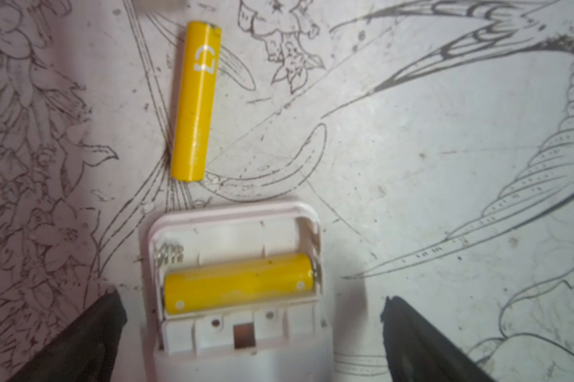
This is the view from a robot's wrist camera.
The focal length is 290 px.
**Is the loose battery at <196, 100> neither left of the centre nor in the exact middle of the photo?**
no

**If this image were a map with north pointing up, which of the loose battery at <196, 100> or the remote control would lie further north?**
the loose battery

